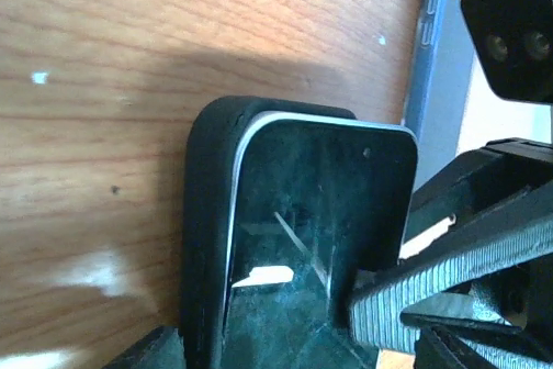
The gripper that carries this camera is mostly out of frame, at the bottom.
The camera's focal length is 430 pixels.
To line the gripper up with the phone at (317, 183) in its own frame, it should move 0.4 centimeters right and 3.0 centimeters up.
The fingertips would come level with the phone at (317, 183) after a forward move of 2.6 centimeters.
